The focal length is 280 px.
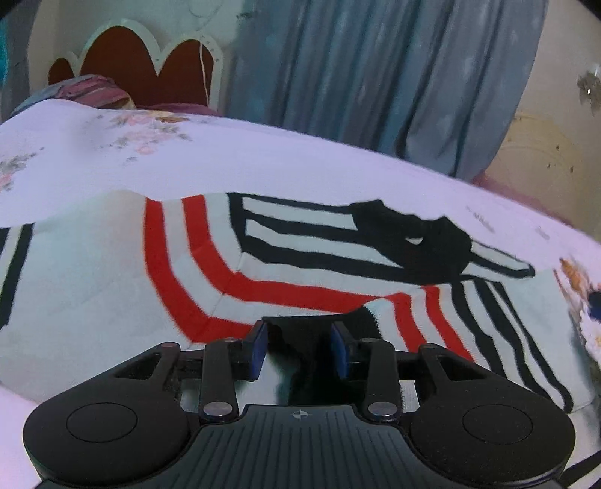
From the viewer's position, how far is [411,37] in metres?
0.938

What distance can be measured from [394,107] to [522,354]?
1324 mm

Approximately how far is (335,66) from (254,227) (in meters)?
1.244

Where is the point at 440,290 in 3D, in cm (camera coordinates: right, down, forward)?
(11.6, 3.0, 20.6)

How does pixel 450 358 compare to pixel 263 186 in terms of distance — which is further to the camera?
pixel 263 186

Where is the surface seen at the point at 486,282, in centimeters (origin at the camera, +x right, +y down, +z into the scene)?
(18.1, 2.8, 22.4)

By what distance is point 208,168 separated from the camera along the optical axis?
0.271m

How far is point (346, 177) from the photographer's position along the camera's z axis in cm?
31.8

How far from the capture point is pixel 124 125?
312 millimetres

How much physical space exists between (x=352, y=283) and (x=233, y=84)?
53.57 inches

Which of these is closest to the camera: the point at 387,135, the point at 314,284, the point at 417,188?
the point at 314,284

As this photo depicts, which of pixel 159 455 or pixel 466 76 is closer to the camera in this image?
pixel 159 455

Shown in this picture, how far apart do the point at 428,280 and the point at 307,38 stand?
129.7 cm

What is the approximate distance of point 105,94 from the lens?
35.83 inches

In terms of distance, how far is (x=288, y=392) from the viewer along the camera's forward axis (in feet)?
0.399

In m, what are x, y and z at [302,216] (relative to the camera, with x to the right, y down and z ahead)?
(0.005, -0.031, 0.242)

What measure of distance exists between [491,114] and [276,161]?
1412 mm

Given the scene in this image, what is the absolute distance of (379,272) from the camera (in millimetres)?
211

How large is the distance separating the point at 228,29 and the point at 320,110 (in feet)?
2.093

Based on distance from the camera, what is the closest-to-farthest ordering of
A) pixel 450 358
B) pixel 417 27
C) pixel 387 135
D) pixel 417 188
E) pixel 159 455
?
pixel 159 455, pixel 450 358, pixel 417 188, pixel 417 27, pixel 387 135

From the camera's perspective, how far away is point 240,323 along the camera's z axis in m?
0.154

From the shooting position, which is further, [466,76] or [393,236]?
[466,76]

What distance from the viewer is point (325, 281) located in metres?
0.194
